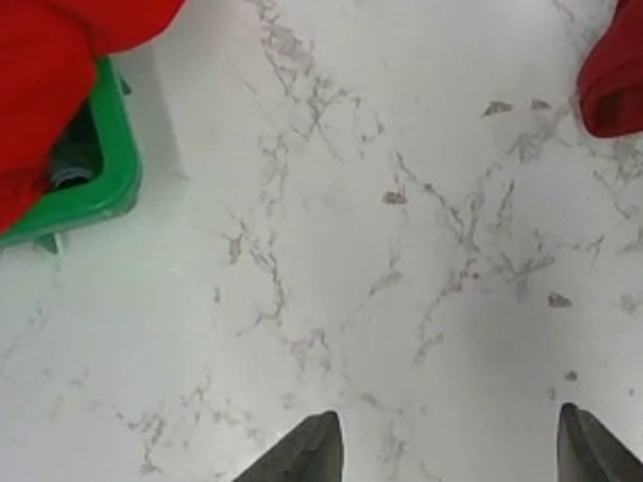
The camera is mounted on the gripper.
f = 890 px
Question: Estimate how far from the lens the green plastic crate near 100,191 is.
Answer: about 33.9 cm

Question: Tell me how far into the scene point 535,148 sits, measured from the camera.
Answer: about 39.7 cm

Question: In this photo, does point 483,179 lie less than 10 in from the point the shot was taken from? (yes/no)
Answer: no

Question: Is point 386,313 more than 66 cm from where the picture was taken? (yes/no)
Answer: no

